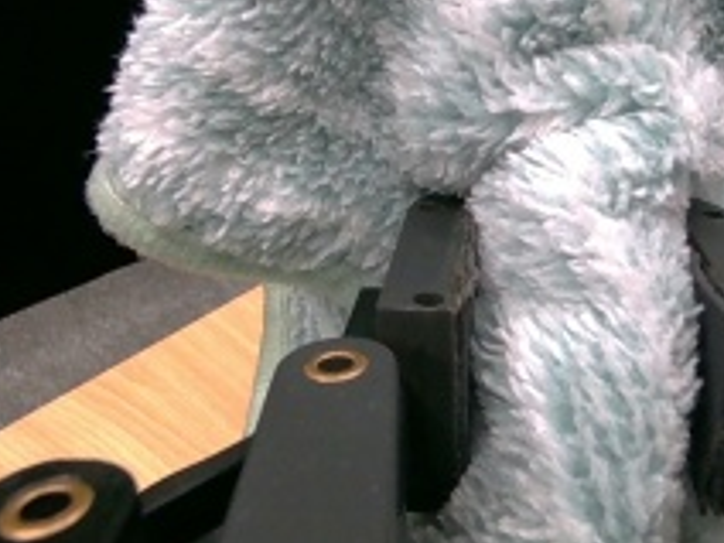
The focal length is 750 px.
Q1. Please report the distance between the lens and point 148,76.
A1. around 8.9 centimeters

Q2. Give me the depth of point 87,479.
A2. around 6.7 centimeters

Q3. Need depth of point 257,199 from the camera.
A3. around 9.3 centimeters

